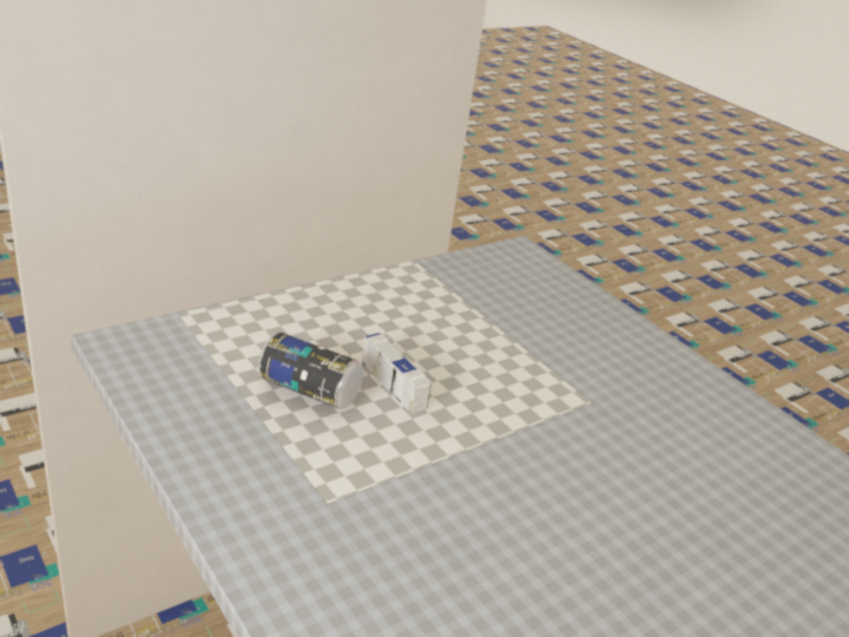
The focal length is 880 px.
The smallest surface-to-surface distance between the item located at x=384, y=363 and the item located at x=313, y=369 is 37 mm.
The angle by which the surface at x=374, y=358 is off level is 90°.
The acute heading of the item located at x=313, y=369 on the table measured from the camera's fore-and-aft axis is 70°.
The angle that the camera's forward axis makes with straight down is 58°.
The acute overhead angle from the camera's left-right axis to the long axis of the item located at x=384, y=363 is 56°.
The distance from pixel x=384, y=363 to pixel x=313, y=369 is 110 mm.
